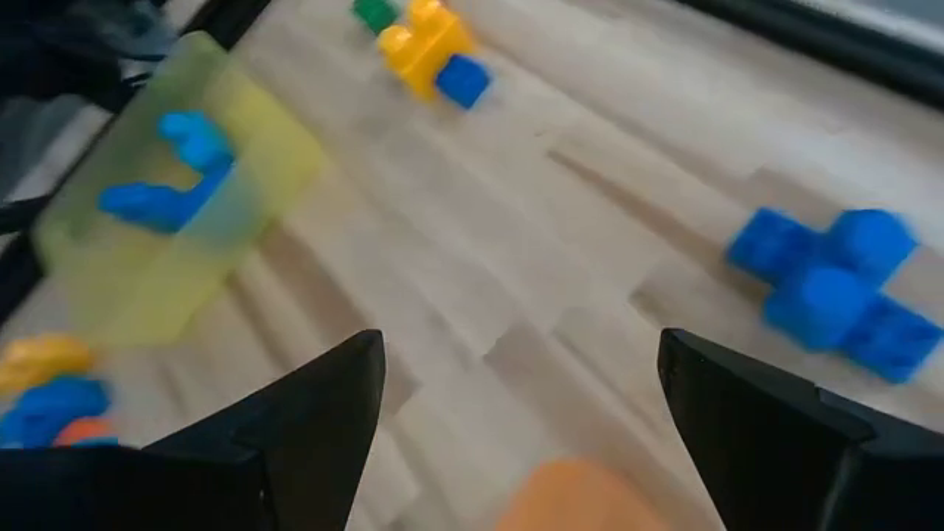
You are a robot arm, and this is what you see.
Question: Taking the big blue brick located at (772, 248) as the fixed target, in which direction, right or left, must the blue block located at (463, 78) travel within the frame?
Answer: Right.

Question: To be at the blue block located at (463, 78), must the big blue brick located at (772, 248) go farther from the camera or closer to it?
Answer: Farther.

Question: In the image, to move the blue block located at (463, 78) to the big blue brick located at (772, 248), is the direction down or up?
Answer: Down.

